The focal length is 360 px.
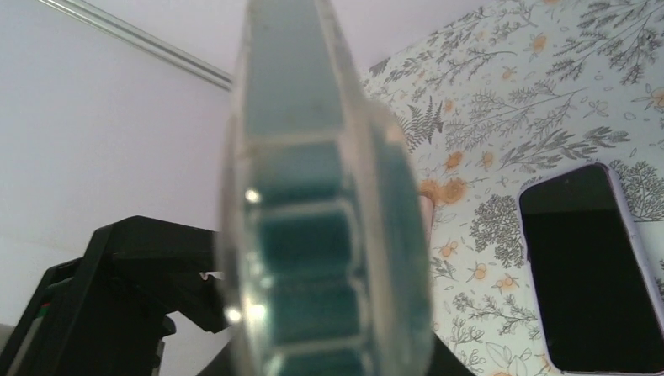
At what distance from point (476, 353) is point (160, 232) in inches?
11.57

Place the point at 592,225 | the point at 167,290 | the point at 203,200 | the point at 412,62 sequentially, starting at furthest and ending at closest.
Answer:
1. the point at 203,200
2. the point at 412,62
3. the point at 592,225
4. the point at 167,290

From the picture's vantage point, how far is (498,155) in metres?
0.368

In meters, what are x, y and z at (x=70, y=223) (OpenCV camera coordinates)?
(-0.495, 0.067, 0.676)

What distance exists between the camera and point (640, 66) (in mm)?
285

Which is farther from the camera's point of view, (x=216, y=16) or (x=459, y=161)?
(x=216, y=16)

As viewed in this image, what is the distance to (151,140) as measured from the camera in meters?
0.762

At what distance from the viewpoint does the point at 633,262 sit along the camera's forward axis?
0.236 metres

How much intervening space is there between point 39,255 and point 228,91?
499mm

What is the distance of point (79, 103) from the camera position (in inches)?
27.44

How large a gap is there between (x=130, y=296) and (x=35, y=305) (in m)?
0.028

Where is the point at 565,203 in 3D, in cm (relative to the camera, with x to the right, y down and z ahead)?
(18.6, 1.2, 28.5)

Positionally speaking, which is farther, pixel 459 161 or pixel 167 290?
pixel 459 161

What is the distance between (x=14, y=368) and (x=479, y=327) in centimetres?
32.2

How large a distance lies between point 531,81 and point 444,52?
0.531ft

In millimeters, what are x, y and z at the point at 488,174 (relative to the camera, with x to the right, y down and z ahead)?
(161, -14, 370)

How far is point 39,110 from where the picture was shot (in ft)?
2.178

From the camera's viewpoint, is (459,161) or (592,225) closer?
(592,225)

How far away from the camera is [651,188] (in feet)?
0.827

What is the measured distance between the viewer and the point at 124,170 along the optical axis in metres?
0.730

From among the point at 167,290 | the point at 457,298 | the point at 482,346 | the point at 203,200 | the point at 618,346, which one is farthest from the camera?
the point at 203,200

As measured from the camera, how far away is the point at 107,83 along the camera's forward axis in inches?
28.53
